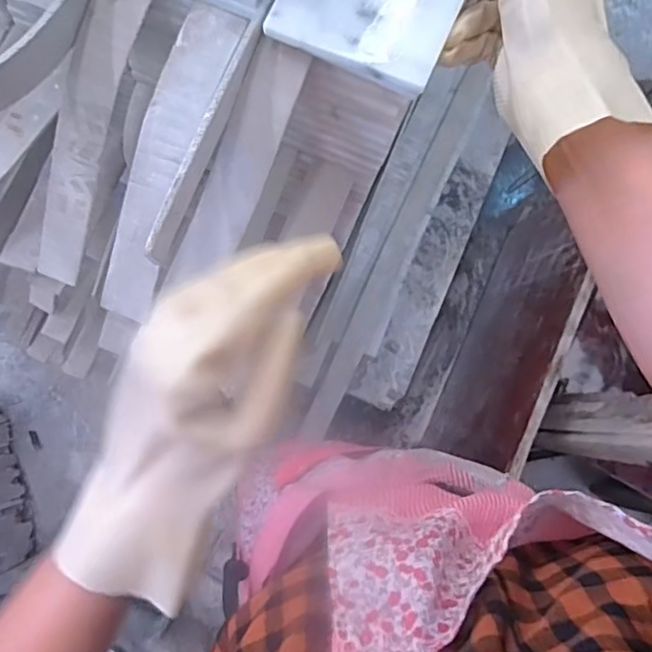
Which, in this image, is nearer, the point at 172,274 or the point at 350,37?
the point at 350,37

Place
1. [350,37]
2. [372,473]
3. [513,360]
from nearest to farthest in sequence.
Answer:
[350,37]
[372,473]
[513,360]

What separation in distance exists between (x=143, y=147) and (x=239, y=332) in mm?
184

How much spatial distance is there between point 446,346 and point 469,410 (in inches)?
9.83

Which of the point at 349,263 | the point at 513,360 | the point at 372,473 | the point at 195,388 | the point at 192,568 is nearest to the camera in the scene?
the point at 195,388

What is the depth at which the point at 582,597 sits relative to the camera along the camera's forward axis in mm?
227

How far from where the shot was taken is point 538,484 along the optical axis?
4.191ft

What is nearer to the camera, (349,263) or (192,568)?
(192,568)

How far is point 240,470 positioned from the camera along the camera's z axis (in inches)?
9.60

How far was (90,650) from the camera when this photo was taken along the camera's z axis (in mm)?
291

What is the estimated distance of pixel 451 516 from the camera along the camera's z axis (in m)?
0.28

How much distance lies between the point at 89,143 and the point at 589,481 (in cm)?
121.1

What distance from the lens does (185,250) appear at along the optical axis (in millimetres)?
371

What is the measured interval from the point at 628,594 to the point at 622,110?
0.675 feet

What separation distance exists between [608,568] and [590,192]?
179 mm

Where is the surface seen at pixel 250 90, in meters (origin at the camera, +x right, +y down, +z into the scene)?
(-0.048, -0.147, 0.336)

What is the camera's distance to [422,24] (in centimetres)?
31.1

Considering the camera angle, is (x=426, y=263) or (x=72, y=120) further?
(x=426, y=263)

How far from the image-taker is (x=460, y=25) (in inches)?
12.57

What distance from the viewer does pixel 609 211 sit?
0.979 feet

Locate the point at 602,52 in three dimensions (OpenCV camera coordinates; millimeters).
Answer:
(136, -137, 285)

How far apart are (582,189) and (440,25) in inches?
4.73

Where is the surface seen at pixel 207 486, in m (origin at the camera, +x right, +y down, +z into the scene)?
(-0.053, 0.070, 0.246)
